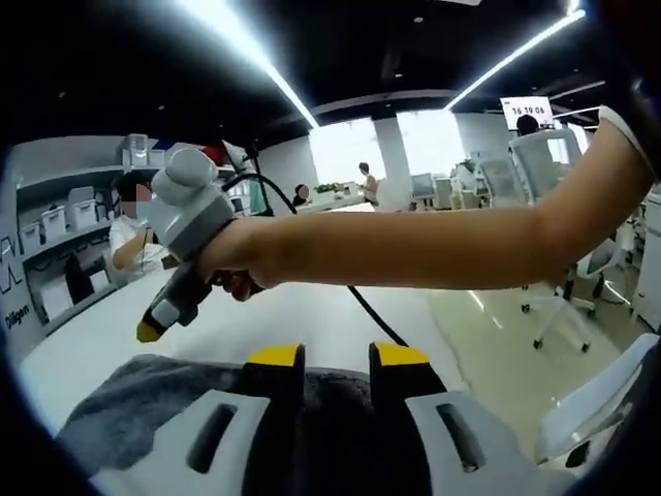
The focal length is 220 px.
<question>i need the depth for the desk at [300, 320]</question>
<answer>232 mm.</answer>
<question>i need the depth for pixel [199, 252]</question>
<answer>148 mm.</answer>
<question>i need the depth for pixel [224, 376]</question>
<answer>144 mm.</answer>
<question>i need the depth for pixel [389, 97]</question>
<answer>4184 mm.</answer>
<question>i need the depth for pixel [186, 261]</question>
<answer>148 mm.</answer>
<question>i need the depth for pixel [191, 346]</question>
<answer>204 mm.</answer>
